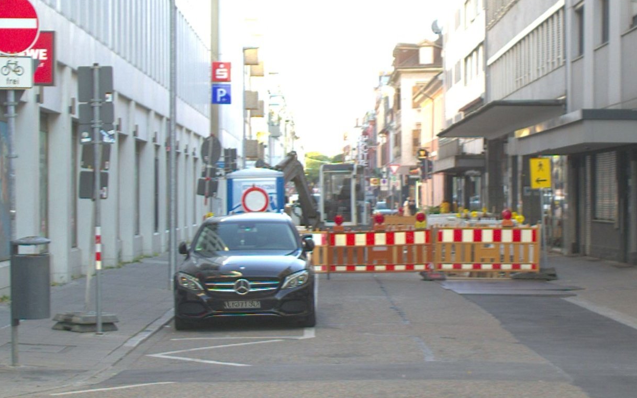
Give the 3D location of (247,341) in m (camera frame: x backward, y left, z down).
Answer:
(-20.54, 0.82, 1.63)

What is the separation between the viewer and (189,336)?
2176 centimetres

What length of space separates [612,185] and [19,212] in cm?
2077

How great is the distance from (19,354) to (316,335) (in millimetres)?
4210

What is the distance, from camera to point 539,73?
61256mm

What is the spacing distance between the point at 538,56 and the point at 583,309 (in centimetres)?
3528

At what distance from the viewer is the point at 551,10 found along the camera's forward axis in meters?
57.3

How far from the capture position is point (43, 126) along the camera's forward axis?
28.3 m

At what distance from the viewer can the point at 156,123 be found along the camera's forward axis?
46300 millimetres

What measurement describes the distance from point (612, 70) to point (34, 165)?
20.3 m

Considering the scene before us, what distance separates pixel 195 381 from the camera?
52.0ft

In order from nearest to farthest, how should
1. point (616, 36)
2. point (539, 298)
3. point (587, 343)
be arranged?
1. point (587, 343)
2. point (539, 298)
3. point (616, 36)

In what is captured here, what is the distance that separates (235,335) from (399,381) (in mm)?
5991

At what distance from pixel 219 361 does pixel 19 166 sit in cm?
1080

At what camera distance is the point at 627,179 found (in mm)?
42675

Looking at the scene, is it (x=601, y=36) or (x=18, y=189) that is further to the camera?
(x=601, y=36)

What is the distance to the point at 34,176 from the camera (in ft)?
92.7

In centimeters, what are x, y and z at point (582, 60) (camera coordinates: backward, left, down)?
(-4926, -719, -375)

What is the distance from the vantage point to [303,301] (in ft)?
72.9

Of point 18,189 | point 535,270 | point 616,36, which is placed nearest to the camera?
point 18,189

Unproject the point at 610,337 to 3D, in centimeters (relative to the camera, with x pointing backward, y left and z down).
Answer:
(-2137, -345, 164)

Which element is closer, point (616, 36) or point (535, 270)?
point (535, 270)

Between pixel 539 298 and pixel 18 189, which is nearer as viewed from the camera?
pixel 18 189
